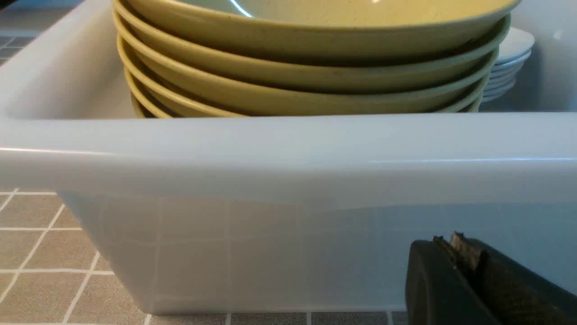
Question: From this vantage point, how far off is the spot at (73, 140)?
Answer: 137 mm

Question: From this vantage point, how far off is the spot at (74, 287)?
Answer: 268 mm

Question: From this vantage point, how far off is the spot at (321, 267)?
Answer: 213 mm

Question: From this vantage point, how far off is the spot at (317, 168)?
Answer: 127 mm

